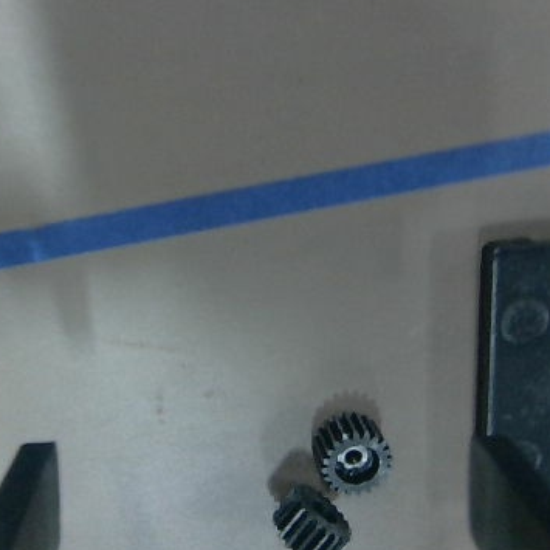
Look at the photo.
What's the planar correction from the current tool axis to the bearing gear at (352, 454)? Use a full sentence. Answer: In the gripper frame, pointing the fingers straight at the bearing gear at (352, 454) calls for a shift of 0.031 m right and 0.024 m down.
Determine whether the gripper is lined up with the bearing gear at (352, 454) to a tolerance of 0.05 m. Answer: Yes
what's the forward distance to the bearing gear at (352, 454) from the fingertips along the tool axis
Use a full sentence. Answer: The approach depth from the fingertips to the bearing gear at (352, 454) is about 0.052 m.
